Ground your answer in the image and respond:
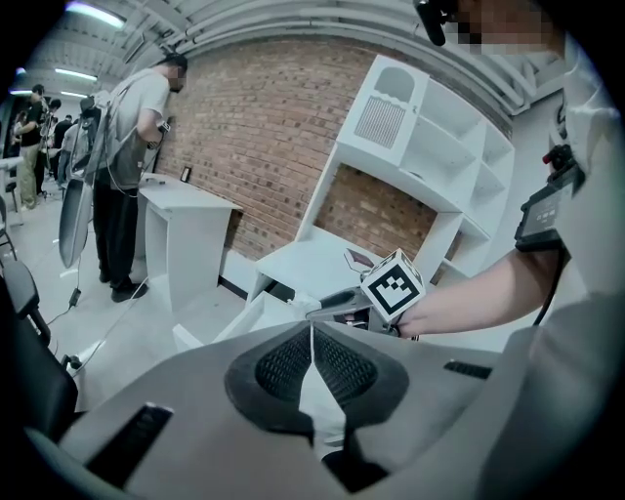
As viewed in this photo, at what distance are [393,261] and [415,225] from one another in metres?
0.905

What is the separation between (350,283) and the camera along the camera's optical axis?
0.528 metres

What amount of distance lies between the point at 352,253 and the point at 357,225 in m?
0.245

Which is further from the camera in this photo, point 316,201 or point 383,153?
point 316,201

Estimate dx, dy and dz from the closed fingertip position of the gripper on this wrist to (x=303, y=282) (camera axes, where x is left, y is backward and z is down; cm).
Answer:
(3.1, -29.4, 4.5)

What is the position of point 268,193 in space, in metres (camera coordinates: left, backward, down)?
(0.314, -1.006, -0.390)

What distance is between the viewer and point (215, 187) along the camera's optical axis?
1073 mm

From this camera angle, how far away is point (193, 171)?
42.50 inches

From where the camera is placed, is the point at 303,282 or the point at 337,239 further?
the point at 337,239

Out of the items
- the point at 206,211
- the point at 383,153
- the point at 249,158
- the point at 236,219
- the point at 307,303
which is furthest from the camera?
the point at 236,219

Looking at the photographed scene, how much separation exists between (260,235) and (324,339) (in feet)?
3.580

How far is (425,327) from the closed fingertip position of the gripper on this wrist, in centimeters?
19.5

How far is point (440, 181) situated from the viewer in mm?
696

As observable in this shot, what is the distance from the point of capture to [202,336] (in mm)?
736

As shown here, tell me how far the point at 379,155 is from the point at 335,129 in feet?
1.637

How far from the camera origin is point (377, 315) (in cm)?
18.4

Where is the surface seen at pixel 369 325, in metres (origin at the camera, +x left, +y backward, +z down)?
(-0.082, -0.187, 0.111)

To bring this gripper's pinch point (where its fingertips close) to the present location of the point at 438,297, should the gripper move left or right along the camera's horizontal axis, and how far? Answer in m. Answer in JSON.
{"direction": "right", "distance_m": 0.182}

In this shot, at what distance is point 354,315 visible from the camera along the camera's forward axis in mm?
213

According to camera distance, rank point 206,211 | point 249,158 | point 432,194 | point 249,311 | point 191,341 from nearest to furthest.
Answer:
point 191,341
point 249,311
point 432,194
point 206,211
point 249,158

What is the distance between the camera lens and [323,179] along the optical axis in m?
0.645

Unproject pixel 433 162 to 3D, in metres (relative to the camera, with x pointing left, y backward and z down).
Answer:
(-0.753, -0.683, -0.529)

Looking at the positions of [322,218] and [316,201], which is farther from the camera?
[322,218]

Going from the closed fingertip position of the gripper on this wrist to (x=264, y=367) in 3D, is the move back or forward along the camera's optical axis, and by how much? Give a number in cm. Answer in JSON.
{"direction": "back", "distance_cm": 5.6}

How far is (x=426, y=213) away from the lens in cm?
82.1

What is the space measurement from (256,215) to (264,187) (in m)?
0.218

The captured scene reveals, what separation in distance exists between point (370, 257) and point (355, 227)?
8.56 inches
